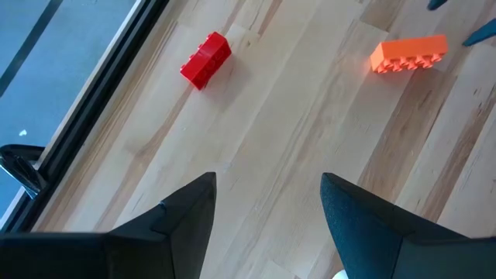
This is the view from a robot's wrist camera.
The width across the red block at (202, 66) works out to 3.2 cm.
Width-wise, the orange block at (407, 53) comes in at 3.4 cm.
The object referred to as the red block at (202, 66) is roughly 6.2 cm long.
